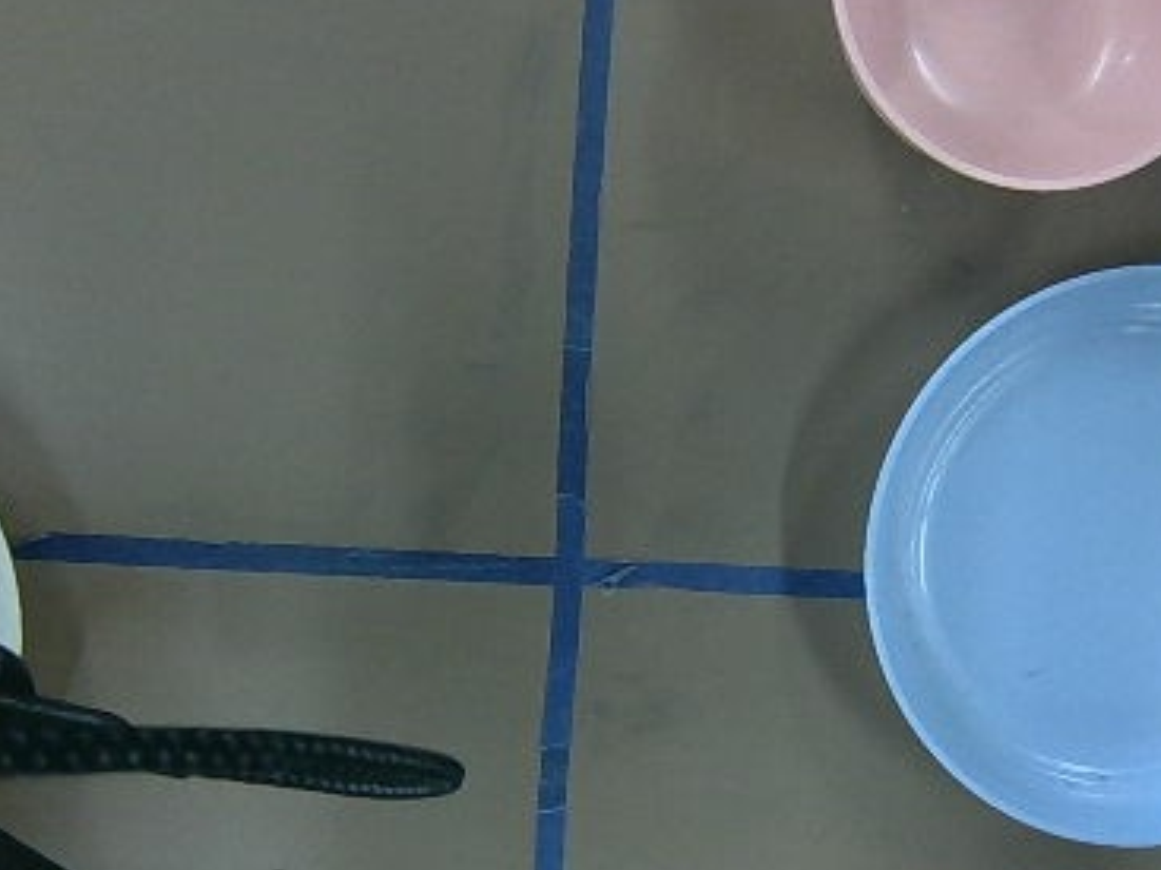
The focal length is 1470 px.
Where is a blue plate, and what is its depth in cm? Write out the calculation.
Location: (1149, 523)
Edges: (1148, 267), (1148, 843)
Span in pixels = 843 - 267 = 576 px
Physical span ~ 20.1 cm
Distance = focal length * physical span / span in pixels = 1470 * 20.1 / 576 = 51.3 cm
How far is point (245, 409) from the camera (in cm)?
49.9
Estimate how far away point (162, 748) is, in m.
0.352
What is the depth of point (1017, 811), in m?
0.511
